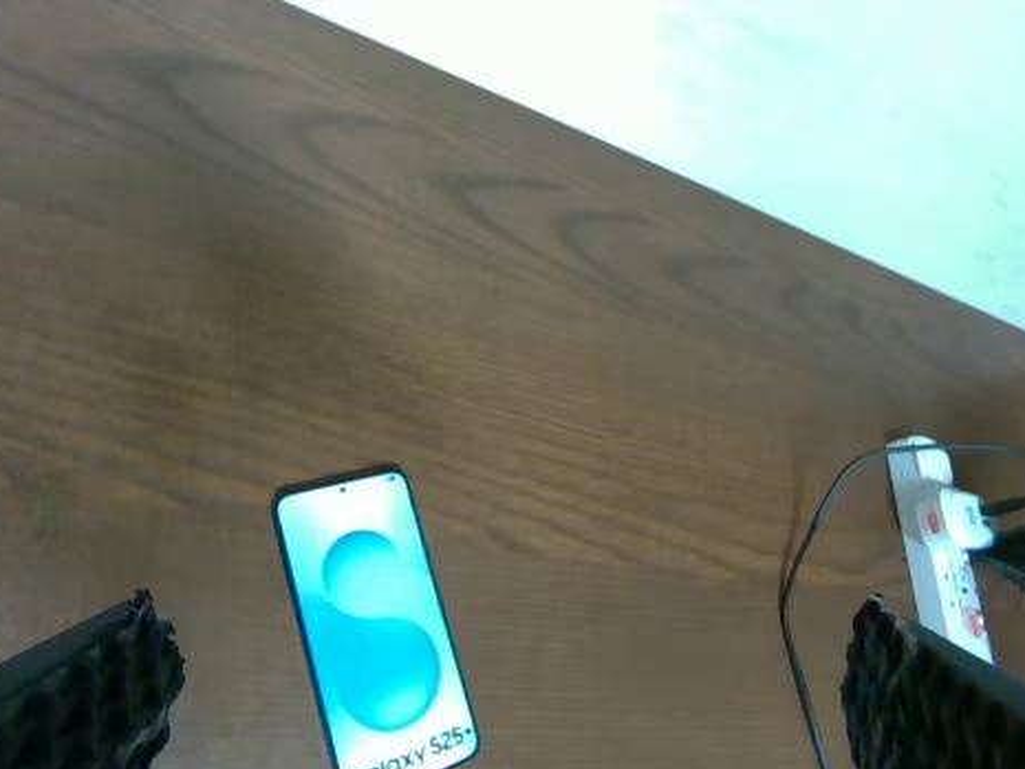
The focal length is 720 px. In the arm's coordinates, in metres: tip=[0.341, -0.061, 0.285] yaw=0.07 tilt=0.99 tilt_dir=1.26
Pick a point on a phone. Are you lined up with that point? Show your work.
Phone: pixel (384, 664)
Going straight down, the gripper lands at: (197, 700)
Offset right in the image ≈ 0.085 m
Offset up in the image ≈ 0.019 m
Image right, in the arm's axes = (cos(yaw), sin(yaw)) = (cos(0.07), sin(0.07)) = (0.998, 0.070)
Image up, in the arm's axes = (-sin(yaw), cos(yaw)) = (-0.070, 0.998)
Move = offset right * image right + offset up * image up = 0.085 * (0.998, 0.070) + 0.019 * (-0.070, 0.998) = (0.084, 0.025) m
Goal = tip + move = (0.341, -0.061) + (0.084, 0.025) = (0.425, -0.036) m
Distance to move = sqrt(0.084^2 + 0.025^2) = 0.088 m
Lined up (within 0.02 m)? 0.088 >= 0.02, so no
